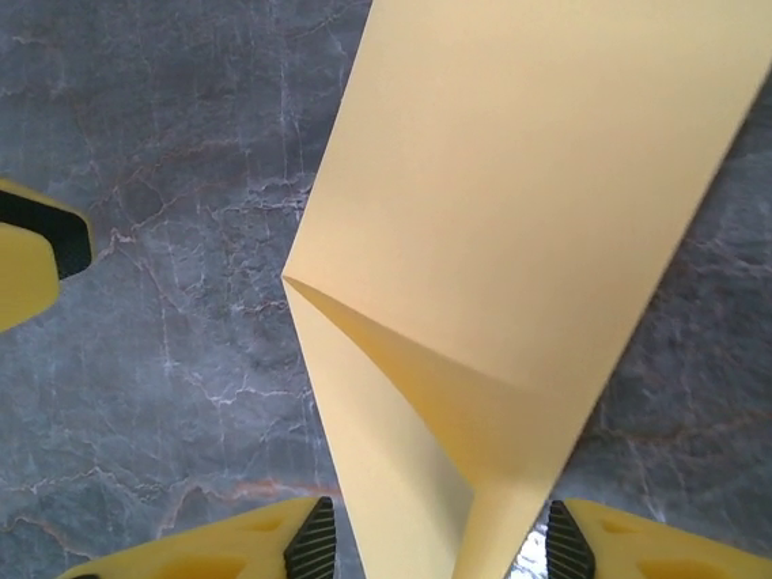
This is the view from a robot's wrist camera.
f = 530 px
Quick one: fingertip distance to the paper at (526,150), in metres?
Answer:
0.082 metres away.
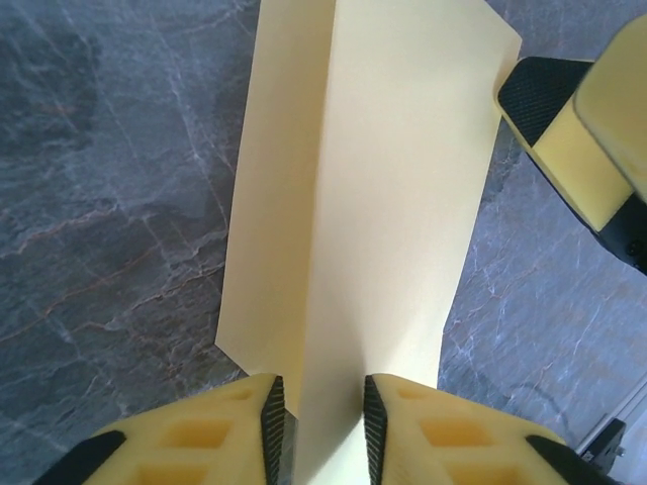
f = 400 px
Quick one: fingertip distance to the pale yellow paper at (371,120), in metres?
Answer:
0.065 metres away.
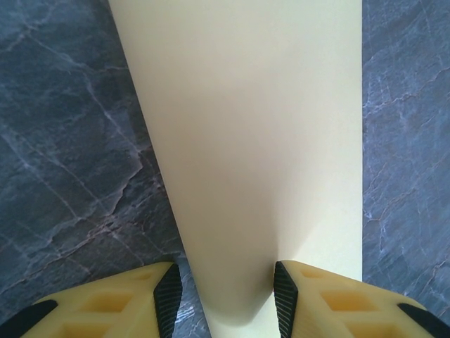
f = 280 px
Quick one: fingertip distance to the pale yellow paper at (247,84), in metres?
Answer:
0.061 metres away.
